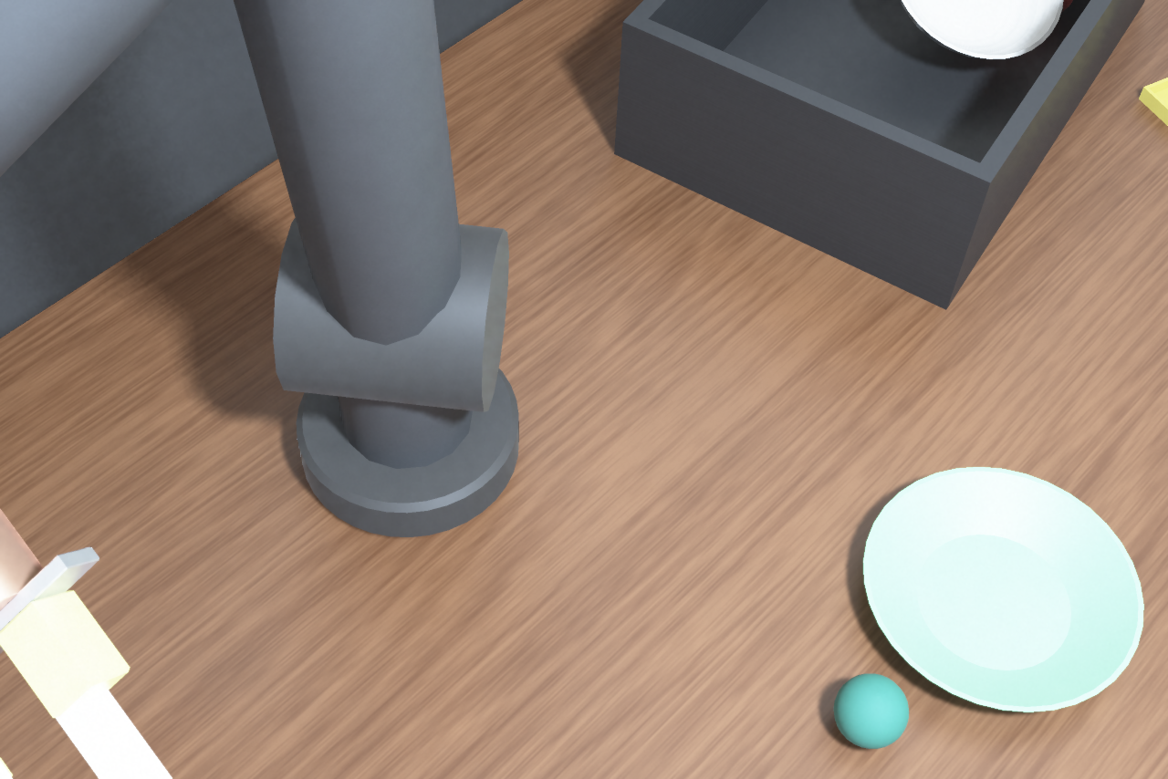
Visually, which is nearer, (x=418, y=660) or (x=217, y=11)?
(x=418, y=660)

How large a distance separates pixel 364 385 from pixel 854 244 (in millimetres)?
379

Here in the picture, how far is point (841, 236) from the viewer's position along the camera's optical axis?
1022 millimetres

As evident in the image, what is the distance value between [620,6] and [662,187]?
7.71 inches

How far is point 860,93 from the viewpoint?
113.5 cm

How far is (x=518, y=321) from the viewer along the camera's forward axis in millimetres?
998

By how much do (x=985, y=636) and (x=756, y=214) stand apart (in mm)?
340

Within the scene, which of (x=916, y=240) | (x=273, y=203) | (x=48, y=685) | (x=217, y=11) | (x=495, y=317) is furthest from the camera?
(x=217, y=11)

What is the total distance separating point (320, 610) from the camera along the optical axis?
2.845ft

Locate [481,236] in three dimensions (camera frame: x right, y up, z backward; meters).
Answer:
(-0.054, 0.080, -0.802)

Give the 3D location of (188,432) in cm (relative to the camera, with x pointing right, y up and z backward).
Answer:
(-24.3, -2.7, -93.7)

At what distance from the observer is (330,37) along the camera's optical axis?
57.1 centimetres

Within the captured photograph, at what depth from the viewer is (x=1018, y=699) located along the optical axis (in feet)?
2.711

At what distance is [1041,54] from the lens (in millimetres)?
1167

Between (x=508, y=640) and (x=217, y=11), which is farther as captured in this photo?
(x=217, y=11)

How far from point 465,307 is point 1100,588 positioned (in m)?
0.402

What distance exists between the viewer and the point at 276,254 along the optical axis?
102.6cm
